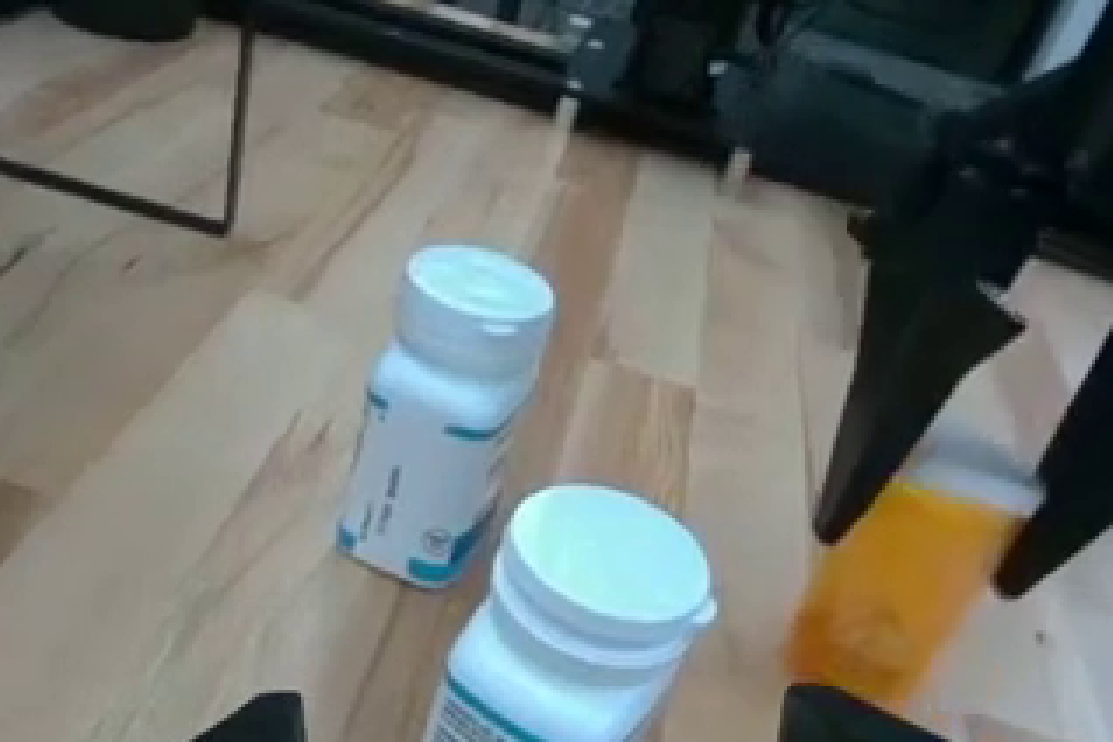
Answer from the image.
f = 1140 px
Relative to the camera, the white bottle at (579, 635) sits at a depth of 20.1 centimetres.
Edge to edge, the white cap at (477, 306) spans 3.6 centimetres.
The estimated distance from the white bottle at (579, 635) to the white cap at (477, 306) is 10.8 centimetres.
